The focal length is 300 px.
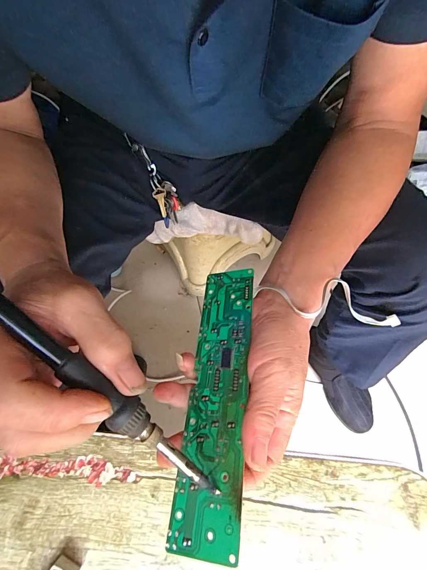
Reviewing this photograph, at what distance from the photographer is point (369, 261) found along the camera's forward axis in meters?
0.344

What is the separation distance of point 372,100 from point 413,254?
0.159 metres

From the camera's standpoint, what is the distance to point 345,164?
1.021 ft

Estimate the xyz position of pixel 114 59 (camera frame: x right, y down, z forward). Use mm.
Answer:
(-86, -195, 263)

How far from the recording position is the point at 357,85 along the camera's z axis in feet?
0.979

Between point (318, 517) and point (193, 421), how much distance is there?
14.5 centimetres

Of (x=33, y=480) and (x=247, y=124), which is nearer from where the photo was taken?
(x=33, y=480)

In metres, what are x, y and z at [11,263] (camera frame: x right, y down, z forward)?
(-0.151, -0.016, 0.225)

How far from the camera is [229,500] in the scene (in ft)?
0.616

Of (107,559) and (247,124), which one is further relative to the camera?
(247,124)

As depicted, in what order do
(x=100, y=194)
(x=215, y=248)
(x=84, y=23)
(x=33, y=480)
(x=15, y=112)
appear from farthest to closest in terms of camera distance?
1. (x=215, y=248)
2. (x=100, y=194)
3. (x=15, y=112)
4. (x=33, y=480)
5. (x=84, y=23)

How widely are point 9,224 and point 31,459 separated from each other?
0.206 m

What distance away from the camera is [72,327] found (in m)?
0.173

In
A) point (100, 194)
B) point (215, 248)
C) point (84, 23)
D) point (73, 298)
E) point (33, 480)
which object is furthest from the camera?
point (215, 248)

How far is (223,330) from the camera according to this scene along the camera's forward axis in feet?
0.845

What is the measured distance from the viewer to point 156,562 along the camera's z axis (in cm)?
24.3

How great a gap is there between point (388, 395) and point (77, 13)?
0.878m

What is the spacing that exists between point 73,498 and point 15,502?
0.048 metres

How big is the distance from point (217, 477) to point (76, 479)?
0.146 m

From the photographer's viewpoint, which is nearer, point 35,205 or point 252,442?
point 252,442

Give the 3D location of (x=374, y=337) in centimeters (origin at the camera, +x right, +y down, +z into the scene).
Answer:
(24.3, 7.9, 45.7)

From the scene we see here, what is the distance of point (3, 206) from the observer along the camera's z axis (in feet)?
0.859

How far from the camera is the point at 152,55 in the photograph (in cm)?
25.8
